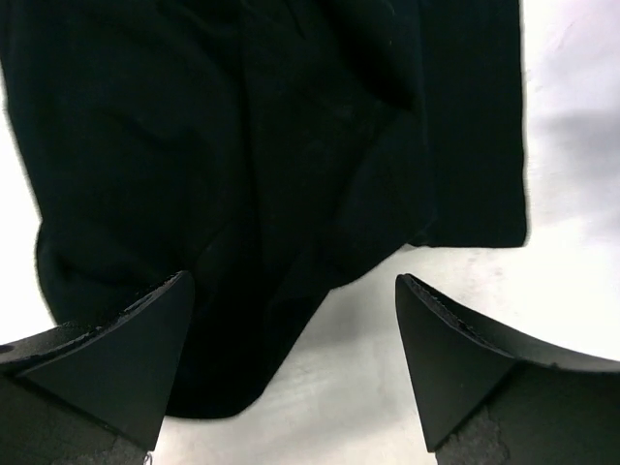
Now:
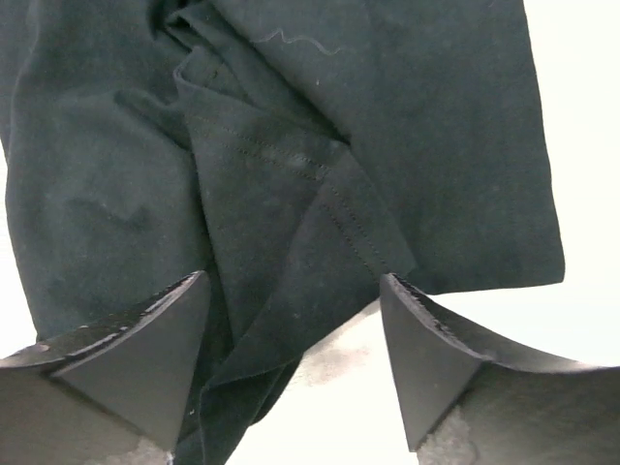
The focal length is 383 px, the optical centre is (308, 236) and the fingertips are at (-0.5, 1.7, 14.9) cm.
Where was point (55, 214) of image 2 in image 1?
[75, 121]
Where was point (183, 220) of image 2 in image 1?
[227, 148]
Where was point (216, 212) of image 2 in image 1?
[263, 147]
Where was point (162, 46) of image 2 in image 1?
out of view
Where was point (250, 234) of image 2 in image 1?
[292, 173]
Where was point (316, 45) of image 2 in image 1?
[389, 6]
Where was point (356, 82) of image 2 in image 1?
[416, 50]
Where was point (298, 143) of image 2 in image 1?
[350, 95]
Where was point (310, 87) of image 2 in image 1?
[380, 45]
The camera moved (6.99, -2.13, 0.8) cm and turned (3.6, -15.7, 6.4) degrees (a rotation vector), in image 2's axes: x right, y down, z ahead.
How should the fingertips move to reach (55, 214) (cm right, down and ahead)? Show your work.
Same point in image 1: (75, 121)
Lens distortion: small
Corrected for the turn = (75, 121) rotated by (-3.6, 15.7, -6.4) degrees = (195, 176)
Disparity in x = 195 - 55 = 140 px
Pixels from centre = 195 - 308 = -113 px
Depth = (focal length · move right - pixels from centre · move ahead) / disparity = (383 · 6.99 - (-113) · 0.8) / 140 = (2677.17 - (-90.4)) / 140 = 2767.57 / 140 = 19.8 cm
Right of the camera ≈ -13.3 cm
Down from the camera ≈ -1.2 cm
From the fingertips = (right, down, depth) - fingertips = (-13.3, -1.2, 19.8) - (-0.5, 1.7, 14.9) = (-12.8, -2.9, 4.9) cm
Between the fingers? no
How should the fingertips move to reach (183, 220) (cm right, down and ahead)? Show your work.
Same point in image 1: (227, 148)
Lens distortion: small
Corrected for the turn = (227, 148) rotated by (-3.6, 15.7, -6.4) degrees = (326, 178)
Disparity in x = 326 - 183 = 143 px
Pixels from centre = 326 - 308 = 18 px
Depth = (focal length · move right - pixels from centre · move ahead) / disparity = (383 · 6.99 - 18 · 0.8) / 143 = (2677.17 - 14.4) / 143 = 2662.77 / 143 = 18.6 cm
Right of the camera = (x - centre x) · depth / focal length = (183 - 308) · 18.6 / 383 = -6.1 cm
Down from the camera = (y - centre y) · depth / focal length = (220 - 236) · 18.6 / 383 = -0.8 cm
From the fingertips = (right, down, depth) - fingertips = (-6.1, -0.8, 18.6) - (-0.5, 1.7, 14.9) = (-5.6, -2.5, 3.7) cm
Between the fingers? no
